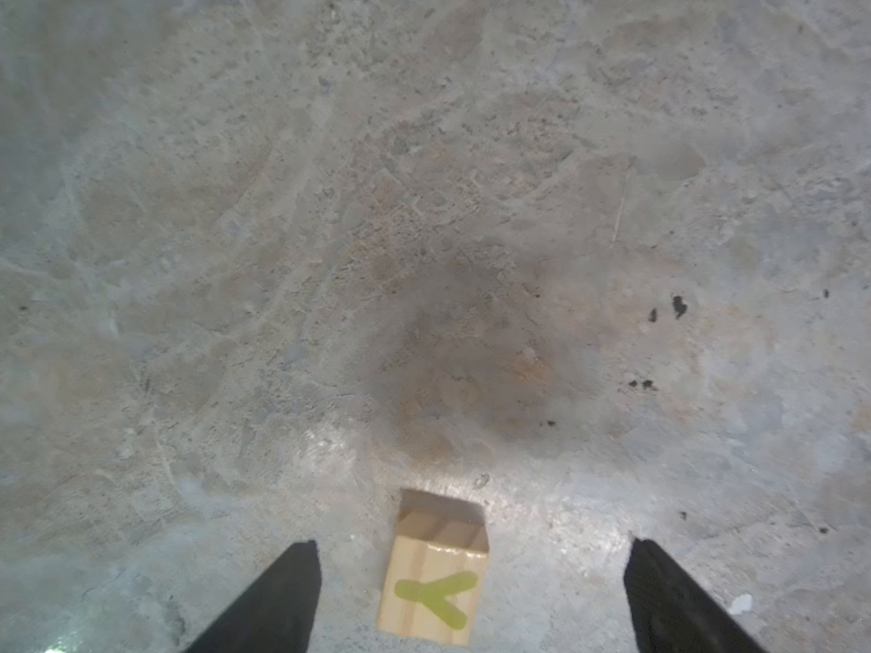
| sideways alignment to the wood cube seen at column 441, row 549 | left: 0.9 centimeters |
| the wood cube seen at column 441, row 549 approach depth from the gripper tips | 2.5 centimeters |
